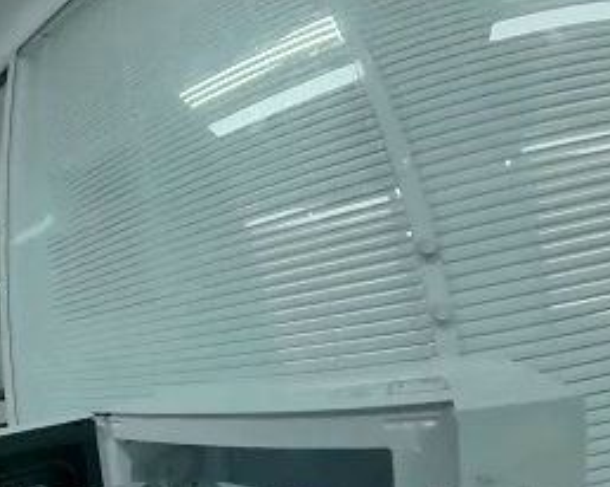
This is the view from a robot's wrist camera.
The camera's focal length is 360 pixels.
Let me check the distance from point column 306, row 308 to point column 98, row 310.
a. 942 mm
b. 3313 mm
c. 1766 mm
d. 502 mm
d
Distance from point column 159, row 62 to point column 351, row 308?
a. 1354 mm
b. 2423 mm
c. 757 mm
c
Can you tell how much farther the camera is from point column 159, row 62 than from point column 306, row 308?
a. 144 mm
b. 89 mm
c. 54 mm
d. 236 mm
d
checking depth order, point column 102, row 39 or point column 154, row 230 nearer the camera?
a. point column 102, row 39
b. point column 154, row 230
b
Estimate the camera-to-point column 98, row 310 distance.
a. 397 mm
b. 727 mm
b
